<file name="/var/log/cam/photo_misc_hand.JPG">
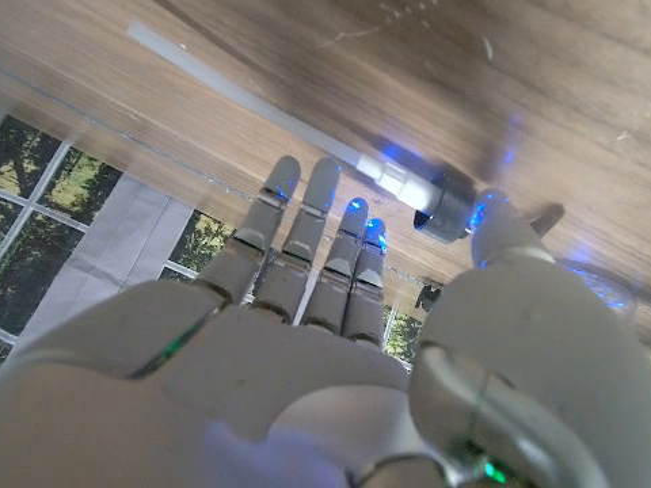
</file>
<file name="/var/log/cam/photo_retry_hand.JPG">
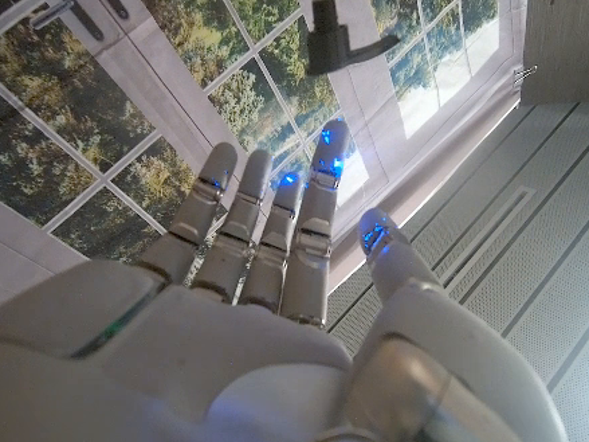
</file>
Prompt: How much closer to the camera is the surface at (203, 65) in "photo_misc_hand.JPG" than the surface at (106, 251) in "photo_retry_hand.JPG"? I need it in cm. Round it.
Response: 37

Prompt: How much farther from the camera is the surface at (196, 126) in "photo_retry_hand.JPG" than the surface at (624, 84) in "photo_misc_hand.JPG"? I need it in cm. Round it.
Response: 47

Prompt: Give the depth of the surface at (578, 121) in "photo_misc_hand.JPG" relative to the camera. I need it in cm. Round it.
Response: 9

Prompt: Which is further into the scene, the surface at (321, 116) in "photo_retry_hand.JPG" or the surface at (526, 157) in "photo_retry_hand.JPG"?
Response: surface at (526, 157) in "photo_retry_hand.JPG"

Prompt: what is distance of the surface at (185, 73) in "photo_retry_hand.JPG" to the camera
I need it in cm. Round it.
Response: 51

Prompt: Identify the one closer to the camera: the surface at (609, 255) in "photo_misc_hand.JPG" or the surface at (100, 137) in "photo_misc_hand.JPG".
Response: surface at (609, 255) in "photo_misc_hand.JPG"

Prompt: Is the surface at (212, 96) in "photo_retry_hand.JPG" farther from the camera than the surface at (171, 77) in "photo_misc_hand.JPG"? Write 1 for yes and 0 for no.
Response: 1

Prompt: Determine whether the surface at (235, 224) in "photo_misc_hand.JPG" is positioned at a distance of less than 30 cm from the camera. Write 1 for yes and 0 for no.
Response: 0

